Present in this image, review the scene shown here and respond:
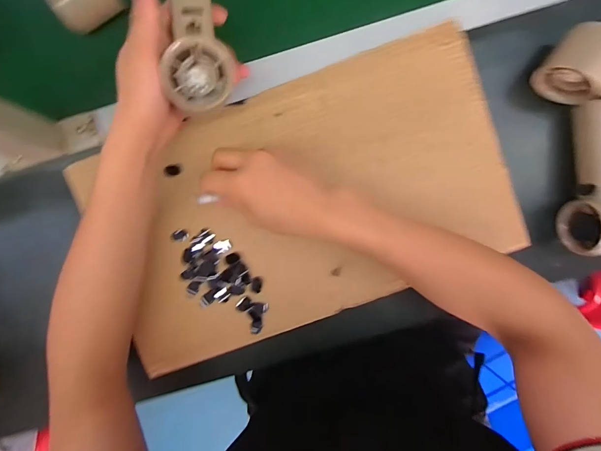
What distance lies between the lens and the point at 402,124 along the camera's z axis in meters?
0.39

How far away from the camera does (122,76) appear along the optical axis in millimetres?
274

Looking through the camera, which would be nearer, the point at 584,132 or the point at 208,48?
the point at 208,48

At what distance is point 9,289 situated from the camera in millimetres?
407

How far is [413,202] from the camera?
1.310 feet

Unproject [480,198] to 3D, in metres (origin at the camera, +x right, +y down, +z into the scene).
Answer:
(0.202, -0.030, 0.400)

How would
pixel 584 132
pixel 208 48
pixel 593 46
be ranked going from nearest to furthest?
pixel 208 48, pixel 593 46, pixel 584 132

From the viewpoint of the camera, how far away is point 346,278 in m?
0.40

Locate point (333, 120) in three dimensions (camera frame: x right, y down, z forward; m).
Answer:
(0.036, -0.118, 0.387)

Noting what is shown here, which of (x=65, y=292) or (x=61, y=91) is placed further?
(x=61, y=91)

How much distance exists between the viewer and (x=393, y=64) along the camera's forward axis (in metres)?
0.37

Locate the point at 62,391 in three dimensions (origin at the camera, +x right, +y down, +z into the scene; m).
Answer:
(-0.210, 0.146, 0.287)

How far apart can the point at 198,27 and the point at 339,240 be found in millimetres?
228

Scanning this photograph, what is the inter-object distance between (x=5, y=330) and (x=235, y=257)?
1.001 feet

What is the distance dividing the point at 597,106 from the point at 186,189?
1.479 ft

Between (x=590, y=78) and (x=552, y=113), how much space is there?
0.190ft

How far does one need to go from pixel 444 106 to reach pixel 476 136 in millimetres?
51

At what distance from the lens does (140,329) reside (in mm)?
392

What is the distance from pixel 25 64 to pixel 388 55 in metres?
0.45

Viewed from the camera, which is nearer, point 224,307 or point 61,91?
point 224,307

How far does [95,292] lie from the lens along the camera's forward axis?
0.30 m

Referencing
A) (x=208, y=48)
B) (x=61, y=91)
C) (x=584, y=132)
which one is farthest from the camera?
(x=61, y=91)

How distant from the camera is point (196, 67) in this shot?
28.8cm
